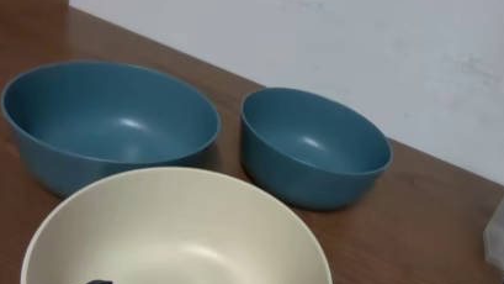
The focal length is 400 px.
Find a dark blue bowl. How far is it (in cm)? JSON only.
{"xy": [107, 119], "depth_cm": 40.3}
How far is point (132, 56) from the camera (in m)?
0.576
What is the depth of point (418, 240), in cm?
42.1
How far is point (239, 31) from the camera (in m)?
0.599
